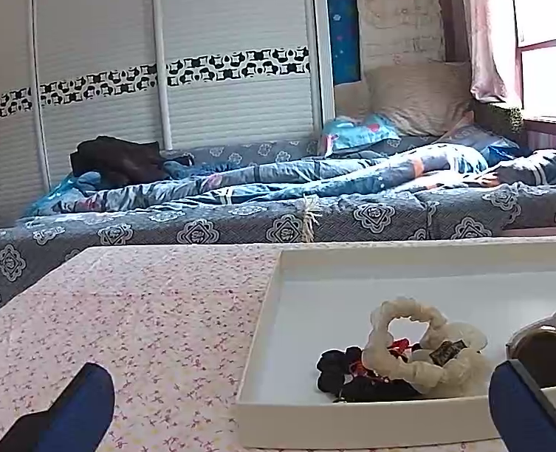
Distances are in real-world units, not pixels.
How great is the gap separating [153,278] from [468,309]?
336mm

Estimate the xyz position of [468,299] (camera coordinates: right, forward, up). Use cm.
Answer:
(17.3, 38.7, -6.6)

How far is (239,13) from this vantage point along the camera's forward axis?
263.2 centimetres

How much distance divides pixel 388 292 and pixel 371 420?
0.209 meters

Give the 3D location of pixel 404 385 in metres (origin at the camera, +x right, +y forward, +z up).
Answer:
(0.076, 0.257, -0.097)

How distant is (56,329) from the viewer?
387mm

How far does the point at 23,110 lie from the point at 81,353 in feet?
10.229

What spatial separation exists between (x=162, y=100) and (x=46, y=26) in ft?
3.487

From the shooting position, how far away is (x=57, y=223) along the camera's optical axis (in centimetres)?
98.8

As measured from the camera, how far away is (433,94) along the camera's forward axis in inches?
99.22

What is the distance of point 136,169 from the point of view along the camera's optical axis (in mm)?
2259

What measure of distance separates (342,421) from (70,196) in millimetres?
2046

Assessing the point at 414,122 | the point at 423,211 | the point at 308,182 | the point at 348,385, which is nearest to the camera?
the point at 348,385

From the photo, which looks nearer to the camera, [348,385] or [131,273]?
[348,385]

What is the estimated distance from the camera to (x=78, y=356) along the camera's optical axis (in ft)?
1.124

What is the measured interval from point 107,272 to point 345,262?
28.7 cm

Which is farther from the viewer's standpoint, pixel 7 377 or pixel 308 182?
pixel 308 182

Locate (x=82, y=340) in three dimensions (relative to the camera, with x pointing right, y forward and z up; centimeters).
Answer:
(-17.3, 36.7, -10.0)

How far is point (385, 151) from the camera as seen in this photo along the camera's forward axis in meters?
2.354

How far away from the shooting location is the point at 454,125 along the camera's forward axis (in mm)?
2425

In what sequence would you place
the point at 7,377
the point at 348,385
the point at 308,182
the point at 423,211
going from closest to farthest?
1. the point at 348,385
2. the point at 7,377
3. the point at 423,211
4. the point at 308,182

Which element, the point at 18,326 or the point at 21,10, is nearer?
the point at 18,326

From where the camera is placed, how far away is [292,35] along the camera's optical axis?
104.62 inches
